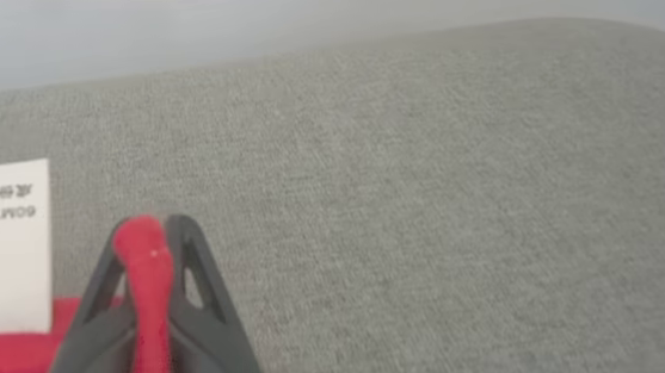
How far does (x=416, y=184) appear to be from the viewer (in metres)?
0.198

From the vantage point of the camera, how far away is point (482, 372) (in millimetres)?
148

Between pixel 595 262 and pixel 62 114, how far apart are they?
186 millimetres

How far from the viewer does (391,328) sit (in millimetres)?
154

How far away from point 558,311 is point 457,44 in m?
0.149

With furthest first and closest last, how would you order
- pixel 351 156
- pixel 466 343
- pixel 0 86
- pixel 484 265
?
pixel 0 86 → pixel 351 156 → pixel 484 265 → pixel 466 343

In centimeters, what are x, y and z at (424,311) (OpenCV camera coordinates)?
(2.3, 3.2, 15.9)

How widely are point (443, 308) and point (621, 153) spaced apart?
98mm

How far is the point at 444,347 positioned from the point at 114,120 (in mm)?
143

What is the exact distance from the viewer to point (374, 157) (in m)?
0.207

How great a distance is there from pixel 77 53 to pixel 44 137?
201 millimetres

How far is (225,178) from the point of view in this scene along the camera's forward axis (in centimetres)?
19.3

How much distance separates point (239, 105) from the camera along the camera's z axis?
0.229 m

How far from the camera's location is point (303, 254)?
0.169 m

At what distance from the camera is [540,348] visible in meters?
0.156

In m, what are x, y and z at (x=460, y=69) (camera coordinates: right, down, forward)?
(0.049, -0.047, 0.259)

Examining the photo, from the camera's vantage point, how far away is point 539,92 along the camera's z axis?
0.248 m

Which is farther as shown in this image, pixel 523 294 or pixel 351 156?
pixel 351 156

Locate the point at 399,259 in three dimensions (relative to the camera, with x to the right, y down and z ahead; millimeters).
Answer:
(18, 20, 173)

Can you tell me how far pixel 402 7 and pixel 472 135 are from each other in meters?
0.245

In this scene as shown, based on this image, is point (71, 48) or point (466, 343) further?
point (71, 48)

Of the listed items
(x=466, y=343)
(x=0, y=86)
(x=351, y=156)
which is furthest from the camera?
(x=0, y=86)
